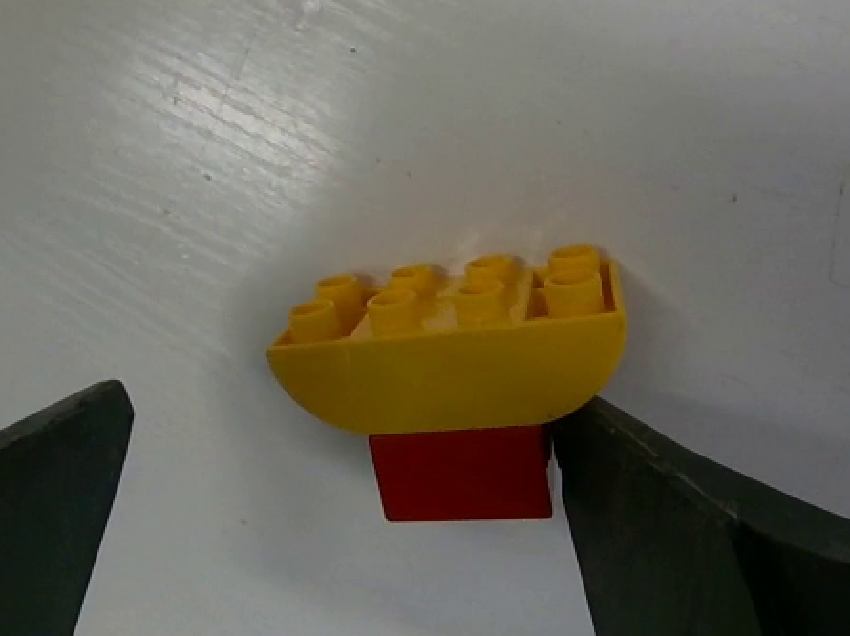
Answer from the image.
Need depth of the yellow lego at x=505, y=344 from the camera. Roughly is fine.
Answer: 12 cm
